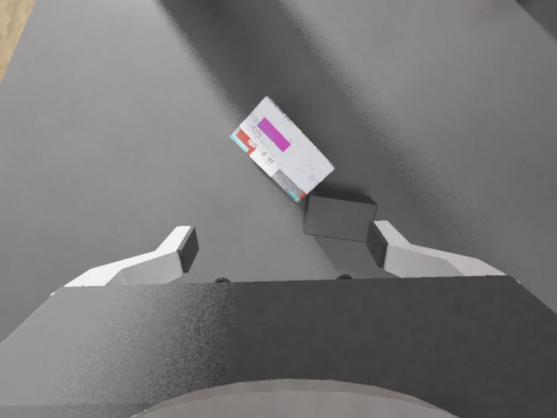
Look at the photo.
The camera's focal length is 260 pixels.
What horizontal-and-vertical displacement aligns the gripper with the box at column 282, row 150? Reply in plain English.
Just 0.2 cm right and 1.6 cm up.

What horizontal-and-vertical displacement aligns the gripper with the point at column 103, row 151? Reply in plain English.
16.6 cm left and 0.7 cm up should do it.

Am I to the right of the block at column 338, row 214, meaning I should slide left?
nope

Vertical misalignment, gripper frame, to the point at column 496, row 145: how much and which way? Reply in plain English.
The point at column 496, row 145 is 1.7 cm up.

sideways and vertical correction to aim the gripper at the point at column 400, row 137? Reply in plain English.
Move 10.5 cm right and 2.3 cm up to align with the point at column 400, row 137.

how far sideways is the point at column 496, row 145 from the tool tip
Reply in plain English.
18.6 cm right.

